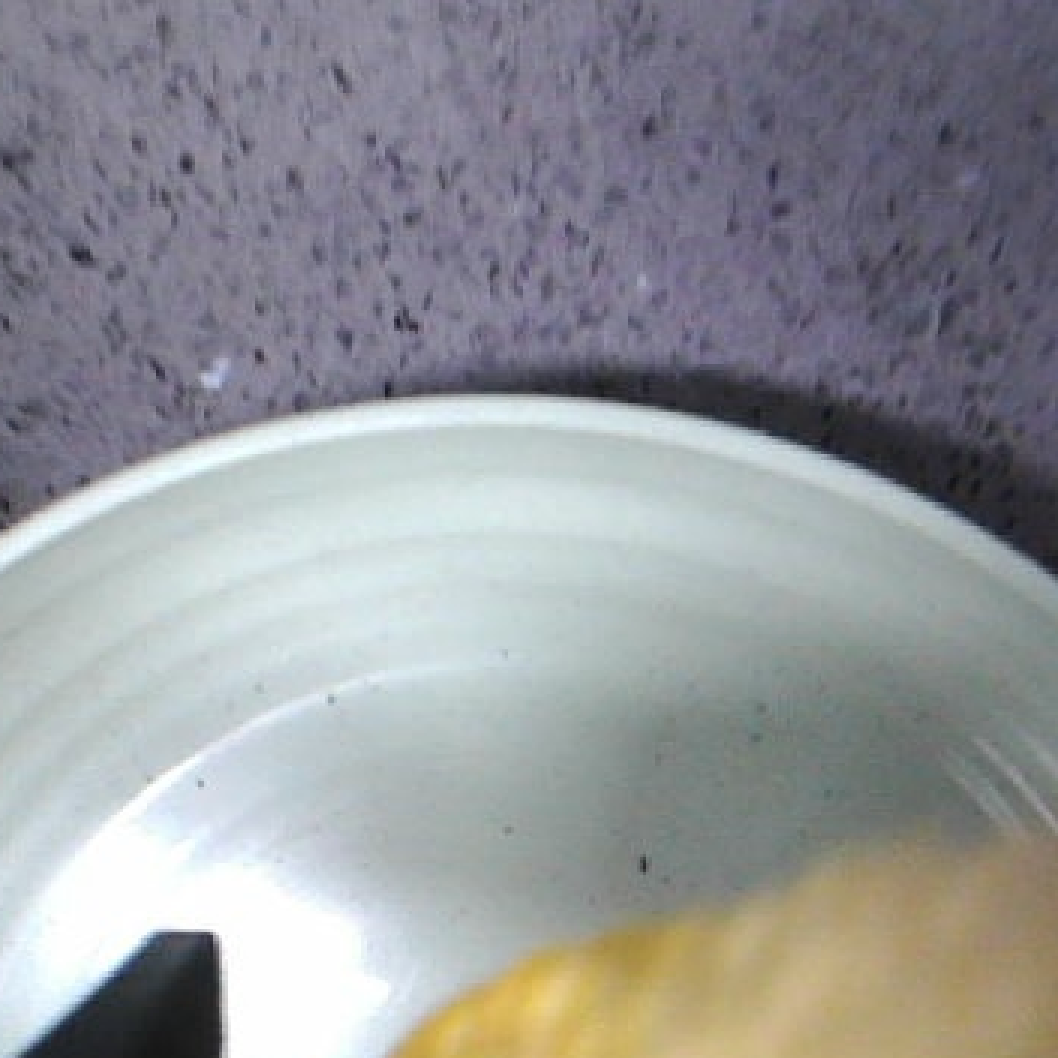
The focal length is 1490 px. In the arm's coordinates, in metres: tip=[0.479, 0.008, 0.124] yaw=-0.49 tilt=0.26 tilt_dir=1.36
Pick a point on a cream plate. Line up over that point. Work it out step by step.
Cream plate: pixel (395, 695)
Spot straight below the gripper: (539, 1042)
Error right in the picture ≈ -0.022 m
Error up in the picture ≈ 0.019 m
Picture right, in the arm's axes = (cos(yaw), sin(yaw)) = (cos(-0.49), sin(-0.49)) = (0.882, -0.471)
Picture up, in the arm's axes = (-sin(yaw), cos(yaw)) = (0.471, 0.882)
Move = error right * picture right + error up * picture up = -0.022 * (0.882, -0.471) + 0.019 * (0.471, 0.882) = (-0.010, 0.027) m
Goal = tip + move = (0.479, 0.008) + (-0.010, 0.027) = (0.469, 0.035) m
Length of the move = sqrt((-0.010)^2 + 0.027^2) = 0.029 m
Lined up already (within 0.02 m)? 0.029 >= 0.02, so no
